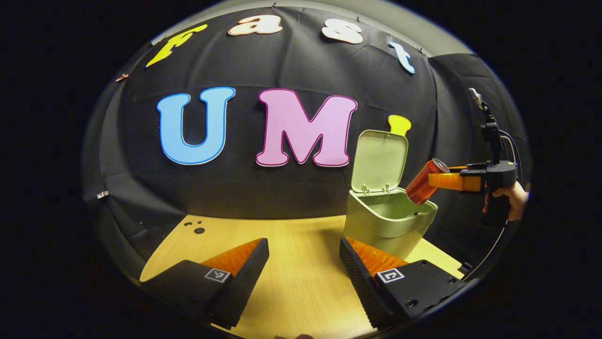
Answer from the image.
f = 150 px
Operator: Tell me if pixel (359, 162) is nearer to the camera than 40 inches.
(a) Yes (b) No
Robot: a
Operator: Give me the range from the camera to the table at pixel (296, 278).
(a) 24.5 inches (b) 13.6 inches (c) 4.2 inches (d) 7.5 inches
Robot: b
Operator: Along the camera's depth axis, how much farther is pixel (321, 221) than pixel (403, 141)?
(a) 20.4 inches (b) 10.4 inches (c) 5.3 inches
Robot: b
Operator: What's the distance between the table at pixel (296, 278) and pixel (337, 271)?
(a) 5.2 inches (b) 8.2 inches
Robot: a
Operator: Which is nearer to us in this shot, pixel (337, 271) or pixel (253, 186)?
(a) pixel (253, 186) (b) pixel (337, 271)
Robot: b
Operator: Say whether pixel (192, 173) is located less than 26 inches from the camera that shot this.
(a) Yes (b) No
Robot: a
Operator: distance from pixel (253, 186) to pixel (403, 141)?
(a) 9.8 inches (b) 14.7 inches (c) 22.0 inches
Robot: c
